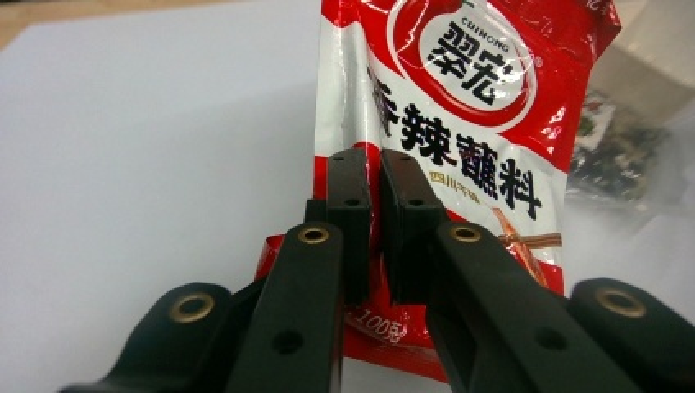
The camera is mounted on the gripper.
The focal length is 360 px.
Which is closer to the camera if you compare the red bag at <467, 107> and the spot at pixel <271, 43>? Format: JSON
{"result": "red bag at <467, 107>"}

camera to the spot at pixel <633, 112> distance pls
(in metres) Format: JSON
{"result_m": 0.367}

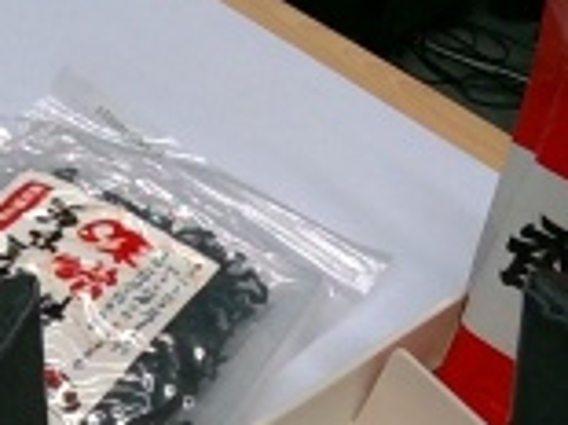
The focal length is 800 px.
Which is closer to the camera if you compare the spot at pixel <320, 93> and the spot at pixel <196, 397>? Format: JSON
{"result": "spot at pixel <196, 397>"}

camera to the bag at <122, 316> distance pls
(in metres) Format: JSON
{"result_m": 0.294}

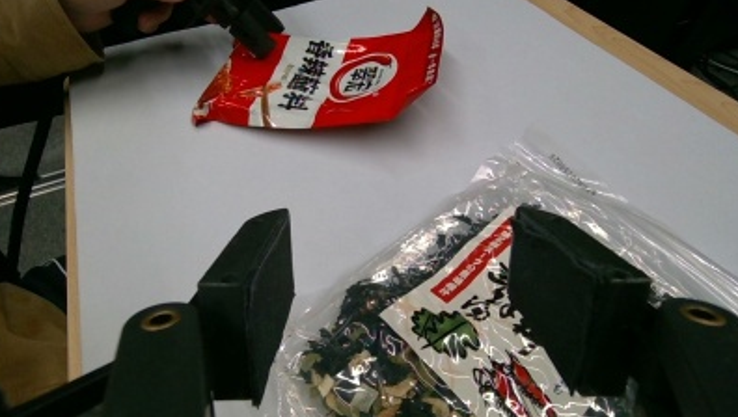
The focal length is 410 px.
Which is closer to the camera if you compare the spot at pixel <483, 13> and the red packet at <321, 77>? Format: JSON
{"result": "red packet at <321, 77>"}

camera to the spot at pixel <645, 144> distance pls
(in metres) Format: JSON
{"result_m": 0.331}

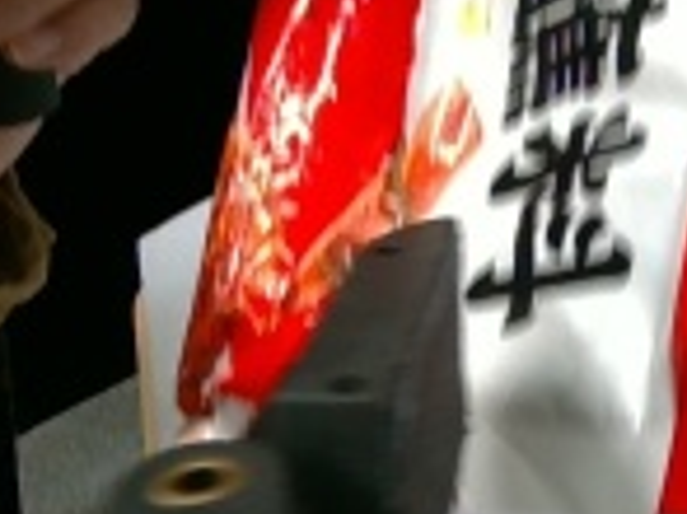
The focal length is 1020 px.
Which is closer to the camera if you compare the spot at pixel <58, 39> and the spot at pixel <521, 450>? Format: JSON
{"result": "spot at pixel <521, 450>"}

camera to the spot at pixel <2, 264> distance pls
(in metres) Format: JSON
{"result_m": 0.319}

